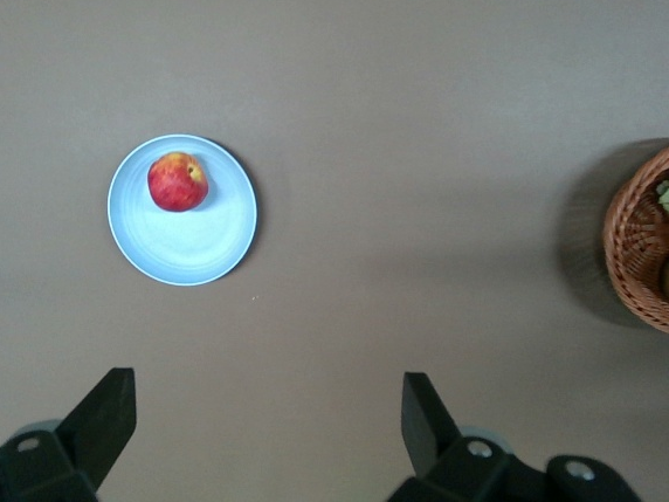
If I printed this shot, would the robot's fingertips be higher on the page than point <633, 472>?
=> yes
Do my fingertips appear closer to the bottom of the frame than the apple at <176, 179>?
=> yes
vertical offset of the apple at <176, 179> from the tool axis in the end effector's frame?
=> 8.4 cm up
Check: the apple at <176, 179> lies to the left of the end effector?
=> yes
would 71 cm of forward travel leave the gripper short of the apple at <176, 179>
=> no
